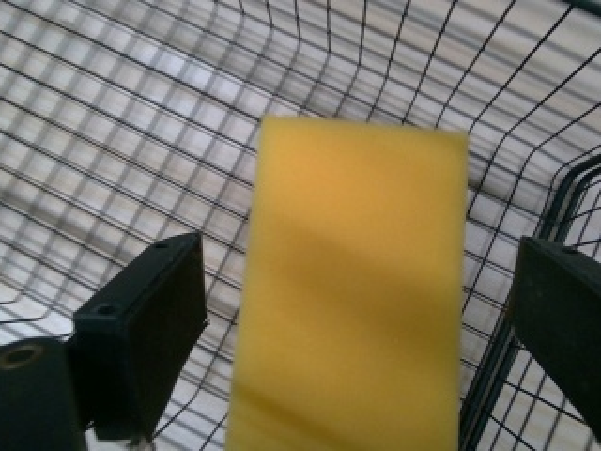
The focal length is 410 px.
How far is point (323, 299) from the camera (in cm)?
12.5
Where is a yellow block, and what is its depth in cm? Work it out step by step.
Location: (346, 380)
Edge pixels: (245, 283), (461, 290)
Size in pixels = √((461 - 245)² + (290 - 283)²) = 216 px
True size ≈ 6.7 cm
Depth = focal length · true size / size in pixels = 410 · 6.7 / 216 = 12.7 cm
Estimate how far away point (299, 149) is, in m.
0.13
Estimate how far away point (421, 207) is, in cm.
12.9
